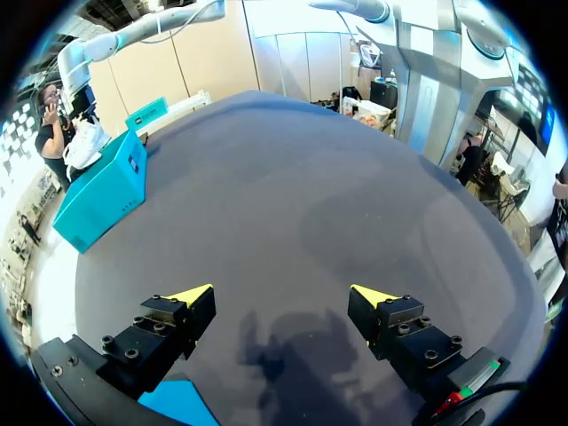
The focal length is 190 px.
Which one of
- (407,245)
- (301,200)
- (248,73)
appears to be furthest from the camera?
(248,73)

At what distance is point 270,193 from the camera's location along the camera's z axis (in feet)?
1.103

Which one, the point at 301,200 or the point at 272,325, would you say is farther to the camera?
the point at 301,200

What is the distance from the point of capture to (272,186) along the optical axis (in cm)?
34.6

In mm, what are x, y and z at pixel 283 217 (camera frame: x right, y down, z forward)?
(1, 1, 297)

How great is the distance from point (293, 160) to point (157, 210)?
0.322 meters

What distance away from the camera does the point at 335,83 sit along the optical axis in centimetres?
225.0

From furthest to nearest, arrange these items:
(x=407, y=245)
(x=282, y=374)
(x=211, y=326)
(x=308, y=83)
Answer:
(x=308, y=83) → (x=407, y=245) → (x=211, y=326) → (x=282, y=374)

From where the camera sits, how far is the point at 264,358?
0.172 m

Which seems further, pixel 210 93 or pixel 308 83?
pixel 308 83

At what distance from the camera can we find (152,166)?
493 millimetres

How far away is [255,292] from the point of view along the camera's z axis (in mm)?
227

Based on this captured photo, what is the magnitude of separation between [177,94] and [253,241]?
2208 millimetres

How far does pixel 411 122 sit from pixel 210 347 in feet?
2.984

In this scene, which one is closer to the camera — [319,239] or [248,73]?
[319,239]

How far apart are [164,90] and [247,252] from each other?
2.255m

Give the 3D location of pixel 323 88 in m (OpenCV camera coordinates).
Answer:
(0.599, -1.895, 2.248)

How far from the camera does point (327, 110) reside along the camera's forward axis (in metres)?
0.562

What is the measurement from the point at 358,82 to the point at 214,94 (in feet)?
7.038

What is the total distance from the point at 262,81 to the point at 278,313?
2.389 metres

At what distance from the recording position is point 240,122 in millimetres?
570

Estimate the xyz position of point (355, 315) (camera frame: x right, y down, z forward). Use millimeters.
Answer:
(42, 57, 93)

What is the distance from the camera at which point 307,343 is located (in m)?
0.180
